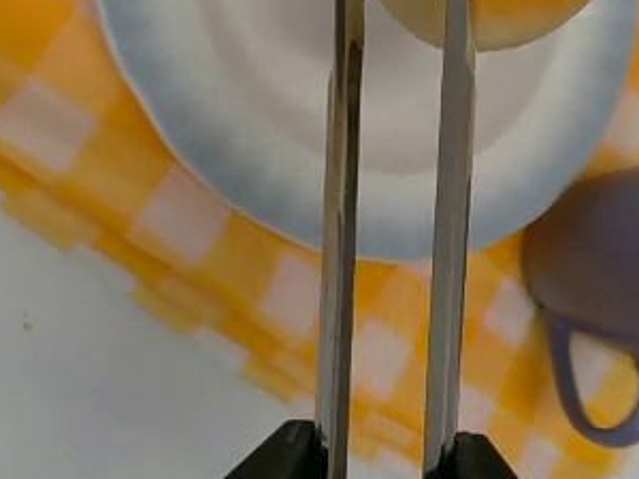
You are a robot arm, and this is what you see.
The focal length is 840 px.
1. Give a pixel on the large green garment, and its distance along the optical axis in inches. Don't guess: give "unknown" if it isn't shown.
unknown
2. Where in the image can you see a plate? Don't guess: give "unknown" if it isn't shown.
203,67
